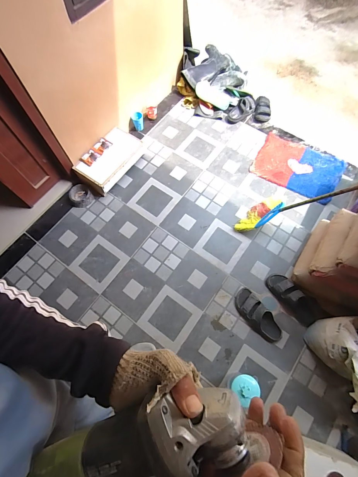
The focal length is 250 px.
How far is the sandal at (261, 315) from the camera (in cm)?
127.1
